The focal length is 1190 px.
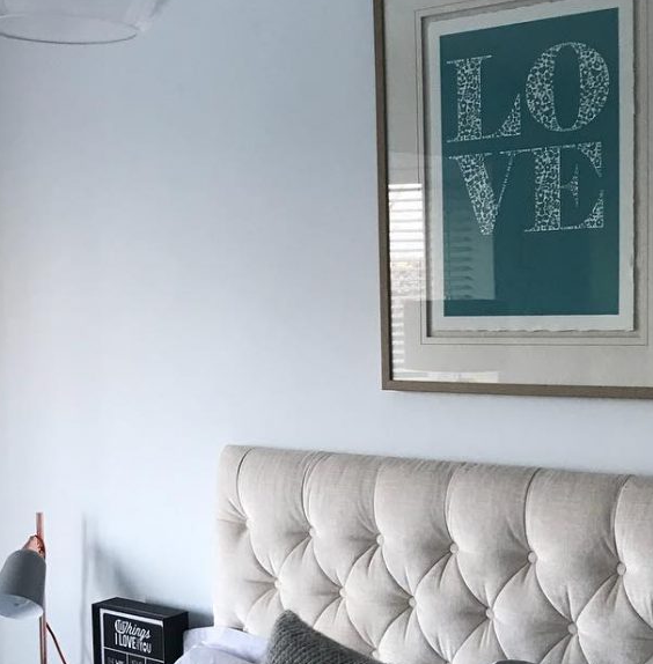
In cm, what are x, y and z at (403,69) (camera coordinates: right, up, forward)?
(15, 52, 236)

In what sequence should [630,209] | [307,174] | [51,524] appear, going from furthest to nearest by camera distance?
[51,524]
[307,174]
[630,209]

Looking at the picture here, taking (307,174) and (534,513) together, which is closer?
(534,513)

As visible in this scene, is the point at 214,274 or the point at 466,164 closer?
the point at 466,164

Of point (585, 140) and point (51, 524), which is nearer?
point (585, 140)

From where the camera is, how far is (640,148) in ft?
6.77

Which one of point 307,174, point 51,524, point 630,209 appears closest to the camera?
point 630,209

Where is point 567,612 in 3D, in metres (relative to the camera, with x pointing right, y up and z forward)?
(0.43, -0.50, 2.06)

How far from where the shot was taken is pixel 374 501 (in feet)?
7.59

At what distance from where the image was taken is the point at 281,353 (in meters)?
2.60

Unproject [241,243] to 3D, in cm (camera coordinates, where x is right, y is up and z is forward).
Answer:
(-19, 20, 266)

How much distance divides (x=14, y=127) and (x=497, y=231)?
1459 millimetres

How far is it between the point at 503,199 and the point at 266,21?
73cm

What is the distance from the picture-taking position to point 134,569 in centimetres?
288

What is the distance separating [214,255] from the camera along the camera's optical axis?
2.71 meters

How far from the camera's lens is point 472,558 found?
216cm

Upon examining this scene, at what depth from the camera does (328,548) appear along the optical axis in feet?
7.77

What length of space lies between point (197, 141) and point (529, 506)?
1173 millimetres

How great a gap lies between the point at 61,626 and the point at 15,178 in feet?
3.79

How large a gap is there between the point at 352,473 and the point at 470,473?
269 mm

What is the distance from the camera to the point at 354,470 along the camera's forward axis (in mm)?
2373

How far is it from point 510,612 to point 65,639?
1.40m

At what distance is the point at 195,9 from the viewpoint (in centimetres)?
273
